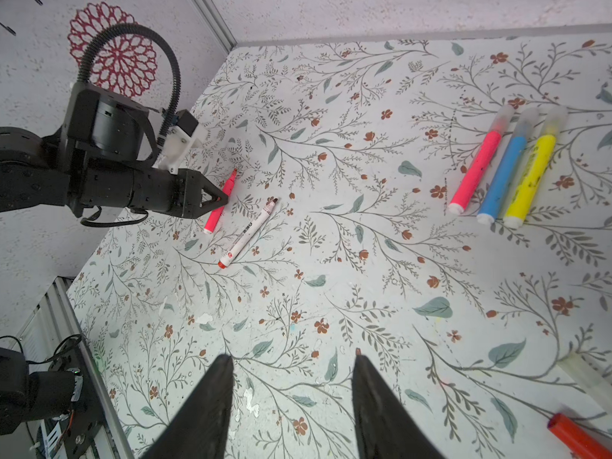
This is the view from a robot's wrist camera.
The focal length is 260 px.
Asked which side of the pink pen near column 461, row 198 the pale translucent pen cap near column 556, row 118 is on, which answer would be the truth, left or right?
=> Right.
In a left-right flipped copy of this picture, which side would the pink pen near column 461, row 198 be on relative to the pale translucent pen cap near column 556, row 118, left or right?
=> Right.
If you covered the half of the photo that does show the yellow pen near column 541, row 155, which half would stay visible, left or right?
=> Left.
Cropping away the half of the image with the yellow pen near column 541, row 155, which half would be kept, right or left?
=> Left.
